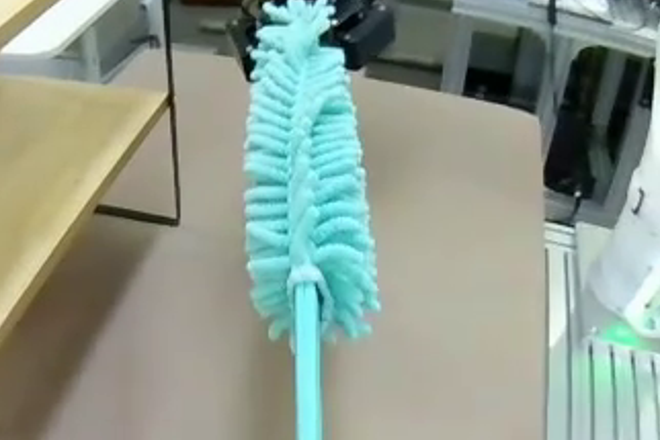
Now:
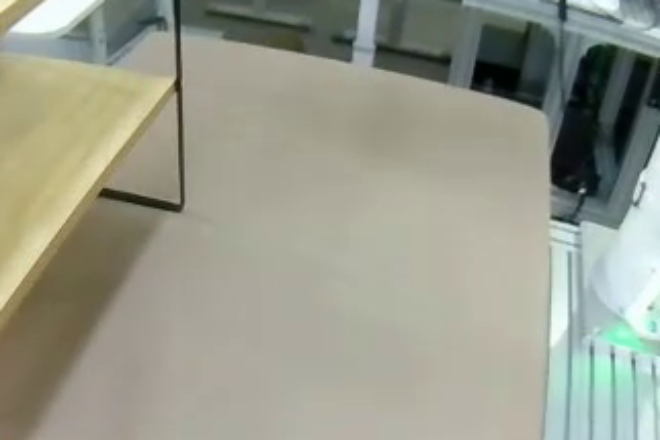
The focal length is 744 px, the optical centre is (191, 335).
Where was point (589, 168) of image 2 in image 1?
[584, 170]
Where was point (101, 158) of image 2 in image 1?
[97, 172]
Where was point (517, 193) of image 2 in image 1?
[510, 197]
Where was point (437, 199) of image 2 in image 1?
[431, 205]
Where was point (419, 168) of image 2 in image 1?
[412, 175]
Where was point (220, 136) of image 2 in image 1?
[214, 149]
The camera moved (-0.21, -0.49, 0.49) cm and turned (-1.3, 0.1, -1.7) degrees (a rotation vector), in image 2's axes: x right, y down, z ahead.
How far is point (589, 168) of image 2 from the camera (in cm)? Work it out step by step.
Match in image 1: (584, 170)
Lens distortion: too large to triangulate
Estimated depth ~ 205.9 cm
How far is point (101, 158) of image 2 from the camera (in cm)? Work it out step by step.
Match in image 1: (97, 172)
Lens distortion: small
Corrected for the turn = (97, 172) rotated by (1.3, -0.1, 1.7) degrees = (100, 151)
Disparity in y = 151 - 158 = -7 px, too small to triangulate
Estimated depth ~ 57.8 cm
